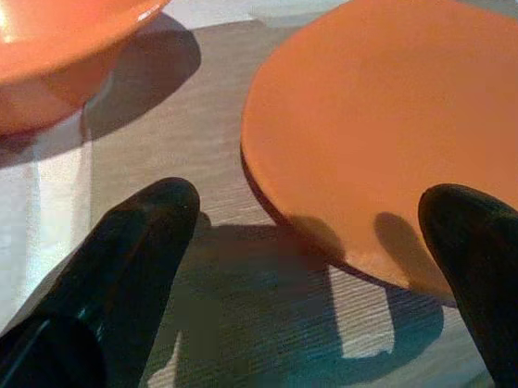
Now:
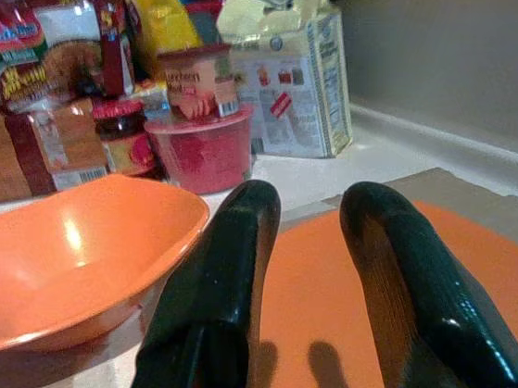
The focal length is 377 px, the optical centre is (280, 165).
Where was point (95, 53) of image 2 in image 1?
out of view
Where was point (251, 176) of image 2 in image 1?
out of view
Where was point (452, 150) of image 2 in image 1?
out of view
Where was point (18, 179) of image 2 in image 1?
out of view
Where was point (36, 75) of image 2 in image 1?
out of view
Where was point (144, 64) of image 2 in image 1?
out of view
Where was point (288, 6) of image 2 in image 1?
out of view
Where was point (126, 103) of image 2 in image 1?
out of view
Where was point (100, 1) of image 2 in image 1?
out of view
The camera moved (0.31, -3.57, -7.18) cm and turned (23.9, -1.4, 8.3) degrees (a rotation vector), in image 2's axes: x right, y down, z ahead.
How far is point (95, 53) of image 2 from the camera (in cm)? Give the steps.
In image 1: out of view, so can't triangulate
Estimated depth: about 44.7 cm
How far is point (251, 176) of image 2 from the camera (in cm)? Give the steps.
In image 1: out of view, so can't triangulate
Estimated depth: about 47.5 cm
